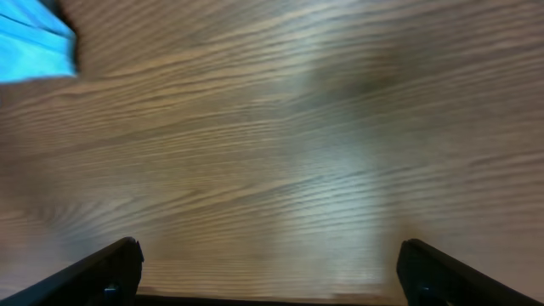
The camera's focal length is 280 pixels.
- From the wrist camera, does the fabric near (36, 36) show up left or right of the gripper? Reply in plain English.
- The fabric? left.
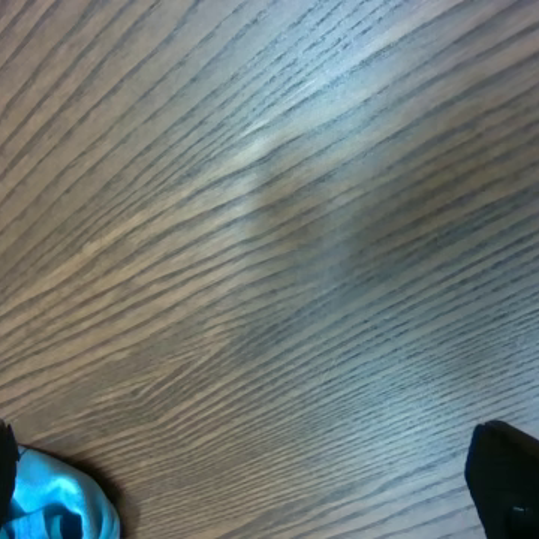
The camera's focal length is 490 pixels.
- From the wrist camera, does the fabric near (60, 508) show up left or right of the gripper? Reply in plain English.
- The fabric? left.
